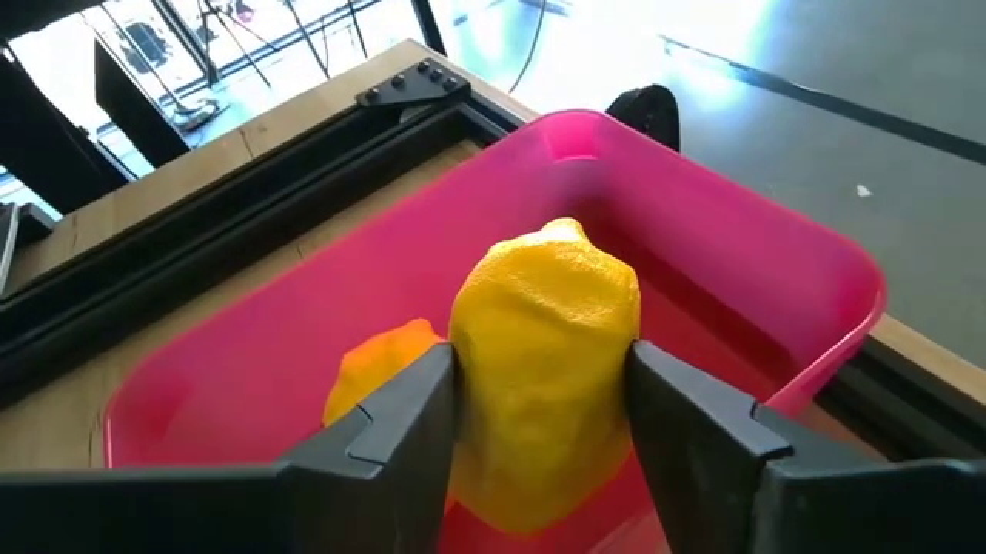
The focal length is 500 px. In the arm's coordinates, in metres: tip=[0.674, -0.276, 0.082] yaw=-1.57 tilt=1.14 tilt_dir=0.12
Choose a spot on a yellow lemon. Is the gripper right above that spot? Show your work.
Yellow lemon: pixel (549, 333)
Spot straight below the gripper: (550, 363)
Offset right in the image ≈ 0.002 m
Offset up in the image ≈ -0.002 m
Image right, in the arm's axes = (cos(yaw), sin(yaw)) = (cos(-1.57), sin(-1.57)) = (0.001, -1.000)
Image up, in the arm's axes = (-sin(yaw), cos(yaw)) = (1.000, 0.001)
Move = offset right × image right + offset up × image up = 0.002 × (0.001, -1.000) + (-0.002) × (1.000, 0.001) = (-0.002, -0.002) m
New position = tip + move = (0.674, -0.276) + (-0.002, -0.002) = (0.672, -0.278) m
Length of the move = √((-0.002)² + (-0.002)²) = 0.003 m
Lined up (within 0.02 m)? 0.003 < 0.02, so yes
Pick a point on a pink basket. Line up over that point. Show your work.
Pink basket: pixel (740, 245)
Spot straight below the gripper: (550, 363)
Offset right in the image ≈ 0.055 m
Offset up in the image ≈ 0.045 m
Image right, in the arm's axes = (cos(yaw), sin(yaw)) = (cos(-1.57), sin(-1.57)) = (0.001, -1.000)
Image up, in the arm's axes = (-sin(yaw), cos(yaw)) = (1.000, 0.001)
Move = offset right × image right + offset up × image up = 0.055 × (0.001, -1.000) + 0.045 × (1.000, 0.001) = (0.045, -0.055) m
New position = tip + move = (0.674, -0.276) + (0.045, -0.055) = (0.719, -0.331) m
Length of the move = √(0.045² + (-0.055)²) = 0.071 m
Lined up before moving (within 0.02 m)? 0.071 ≥ 0.02, so no
